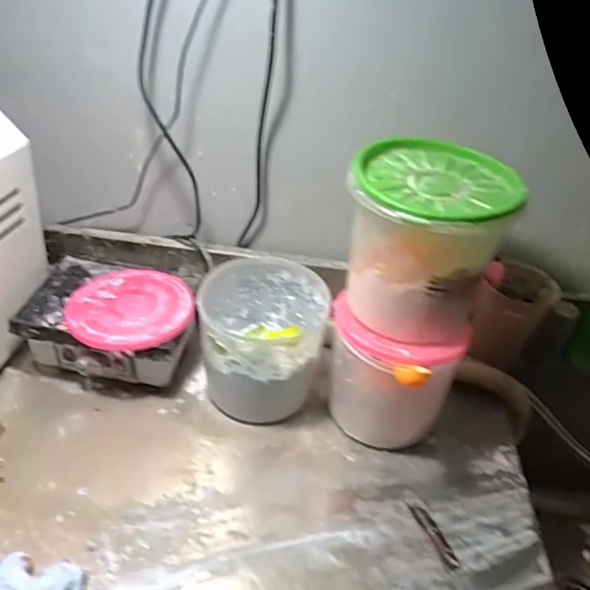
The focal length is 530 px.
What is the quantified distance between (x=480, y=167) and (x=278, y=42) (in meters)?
0.26

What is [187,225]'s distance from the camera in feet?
2.60

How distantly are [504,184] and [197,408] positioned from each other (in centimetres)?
45.4

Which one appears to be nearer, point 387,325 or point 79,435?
point 387,325

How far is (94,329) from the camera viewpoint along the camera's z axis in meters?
0.65

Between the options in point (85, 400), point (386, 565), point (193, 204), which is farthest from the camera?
point (193, 204)

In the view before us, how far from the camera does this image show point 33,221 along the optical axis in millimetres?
709

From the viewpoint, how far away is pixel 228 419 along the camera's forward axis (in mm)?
684

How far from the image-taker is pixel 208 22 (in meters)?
0.59

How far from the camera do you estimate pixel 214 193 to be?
2.443 feet

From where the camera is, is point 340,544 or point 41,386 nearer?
point 340,544

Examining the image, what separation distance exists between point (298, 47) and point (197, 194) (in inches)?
9.16

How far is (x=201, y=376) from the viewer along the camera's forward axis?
2.410 feet

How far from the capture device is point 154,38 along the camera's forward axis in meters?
0.60

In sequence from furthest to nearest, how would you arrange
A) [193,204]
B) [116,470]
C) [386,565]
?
[193,204] > [116,470] > [386,565]

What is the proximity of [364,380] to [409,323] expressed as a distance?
9.1 centimetres

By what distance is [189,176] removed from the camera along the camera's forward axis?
0.73 meters

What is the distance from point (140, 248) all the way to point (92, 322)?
0.580 feet

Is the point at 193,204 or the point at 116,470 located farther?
the point at 193,204

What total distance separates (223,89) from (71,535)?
21.66 inches

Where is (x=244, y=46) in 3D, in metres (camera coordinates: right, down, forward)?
(-0.062, -0.306, 0.656)

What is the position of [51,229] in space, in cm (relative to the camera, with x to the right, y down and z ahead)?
(-36.3, -9.8, 79.3)

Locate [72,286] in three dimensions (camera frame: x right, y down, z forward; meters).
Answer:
(-0.304, -0.011, 0.729)
